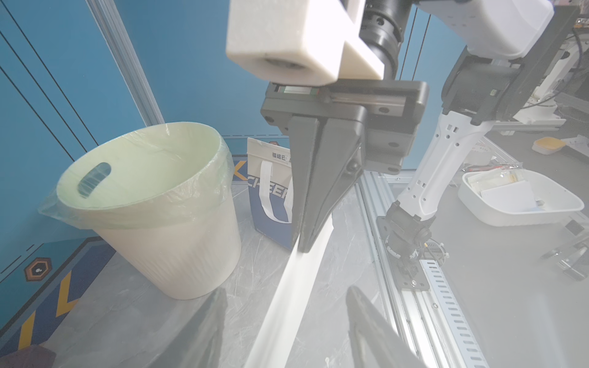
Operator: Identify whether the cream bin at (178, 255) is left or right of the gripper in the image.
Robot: left
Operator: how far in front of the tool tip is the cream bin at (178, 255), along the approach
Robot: 21.3 cm
